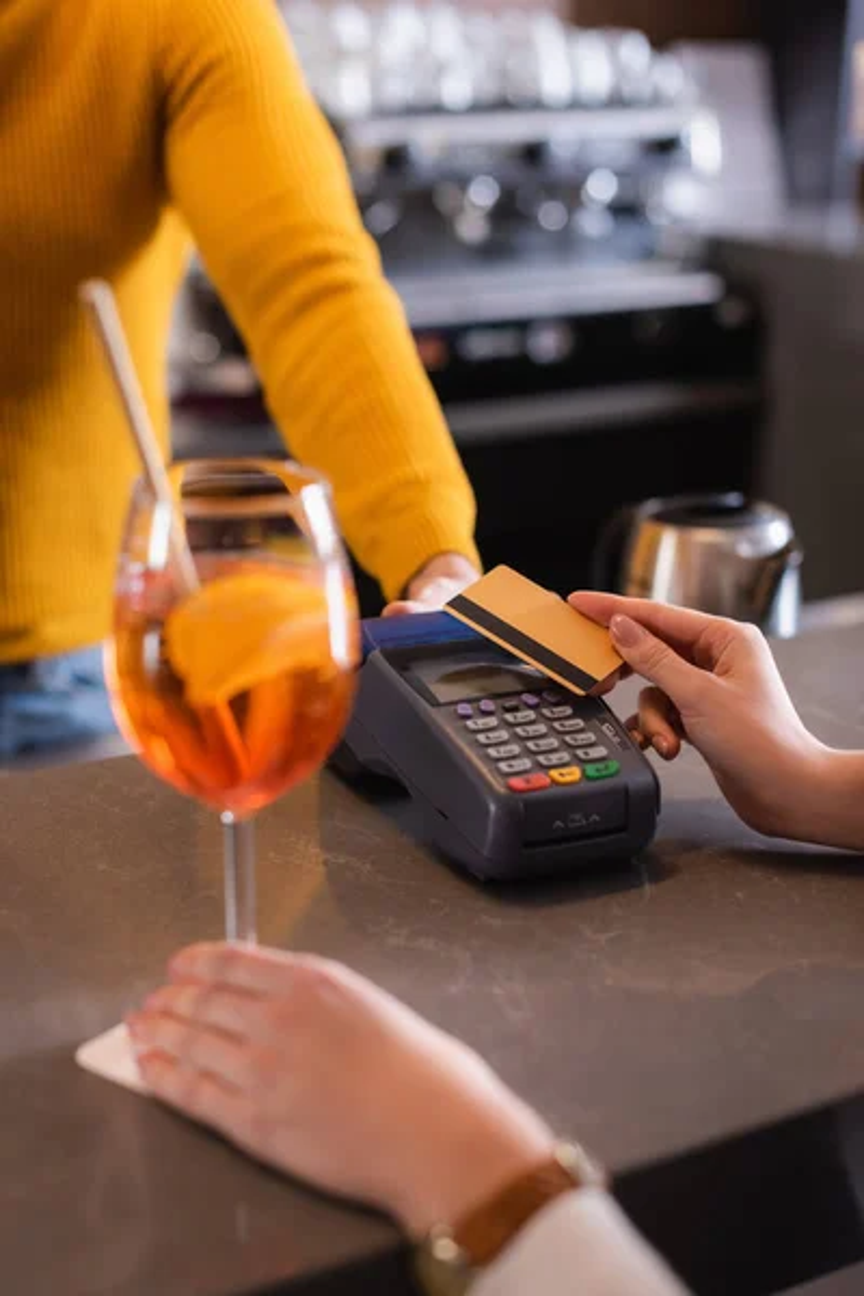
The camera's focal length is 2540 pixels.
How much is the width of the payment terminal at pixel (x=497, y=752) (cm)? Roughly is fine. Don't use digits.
Nine centimetres.
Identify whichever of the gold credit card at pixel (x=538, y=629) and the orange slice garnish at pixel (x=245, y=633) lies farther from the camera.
The gold credit card.
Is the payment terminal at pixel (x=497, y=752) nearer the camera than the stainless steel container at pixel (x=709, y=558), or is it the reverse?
The payment terminal.
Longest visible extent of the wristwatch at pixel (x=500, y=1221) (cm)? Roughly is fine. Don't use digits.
Seven centimetres.
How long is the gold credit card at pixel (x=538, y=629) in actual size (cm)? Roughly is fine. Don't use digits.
Eight centimetres.
